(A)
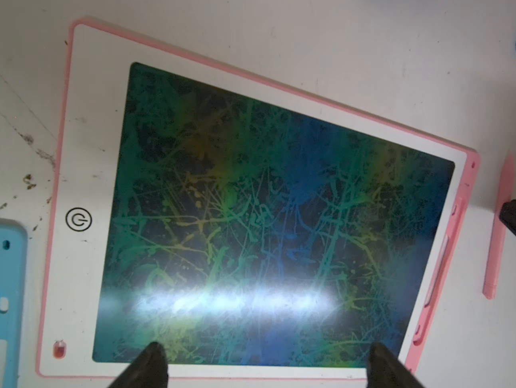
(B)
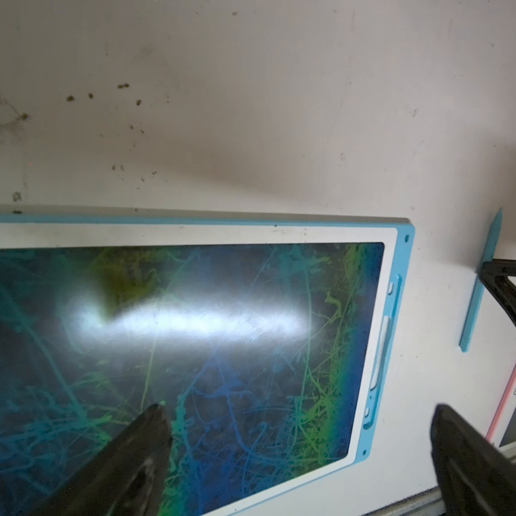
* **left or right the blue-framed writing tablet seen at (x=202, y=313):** left
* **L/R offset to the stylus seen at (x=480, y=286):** 15.3 centimeters right
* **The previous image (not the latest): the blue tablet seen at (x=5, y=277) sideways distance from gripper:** 14.3 centimeters left
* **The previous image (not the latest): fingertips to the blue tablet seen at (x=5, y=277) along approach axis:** 5.2 centimeters
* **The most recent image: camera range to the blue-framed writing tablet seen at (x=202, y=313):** 14.6 centimeters
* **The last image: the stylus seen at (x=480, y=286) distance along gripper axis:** 14.4 centimeters
